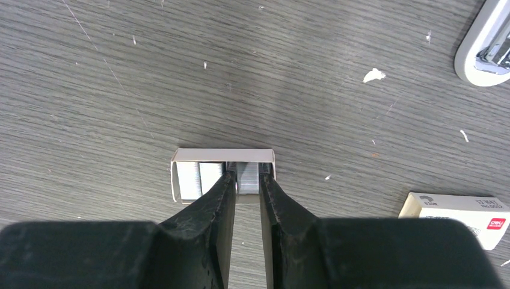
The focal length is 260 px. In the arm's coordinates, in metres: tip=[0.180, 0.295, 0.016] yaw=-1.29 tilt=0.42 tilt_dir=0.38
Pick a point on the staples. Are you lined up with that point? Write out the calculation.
Staples: at (248, 178)
Where the gripper would land: (246, 178)
Error right in the image ≈ 0.000 m
Error up in the image ≈ 0.000 m
Image right, in the arm's axes = (cos(yaw), sin(yaw)) = (cos(-1.29), sin(-1.29)) = (0.277, -0.961)
Image up, in the arm's axes = (-sin(yaw), cos(yaw)) = (0.961, 0.277)
Move = error right × image right + error up × image up = 0.000 × (0.277, -0.961) + 0.000 × (0.961, 0.277) = (0.000, 0.000) m
New position = tip + move = (0.180, 0.295) + (0.000, 0.000) = (0.180, 0.295) m
Length of the move = √(0.000² + 0.000²) = 0.000 m
Lined up (within 0.02 m)? 0.000 < 0.02, so yes
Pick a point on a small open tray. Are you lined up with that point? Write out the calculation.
Small open tray: at (222, 155)
Where the gripper would land: (246, 178)
Error right in the image ≈ -0.014 m
Error up in the image ≈ 0.014 m
Image right, in the arm's axes = (cos(yaw), sin(yaw)) = (cos(-1.29), sin(-1.29)) = (0.277, -0.961)
Image up, in the arm's axes = (-sin(yaw), cos(yaw)) = (0.961, 0.277)
Move = error right × image right + error up × image up = -0.014 × (0.277, -0.961) + 0.014 × (0.961, 0.277) = (0.010, 0.017) m
New position = tip + move = (0.180, 0.295) + (0.010, 0.017) = (0.190, 0.312) m
Length of the move = √(0.010² + 0.017²) = 0.01972 m
Lined up (within 0.02 m)? 0.01972 < 0.02, so yes
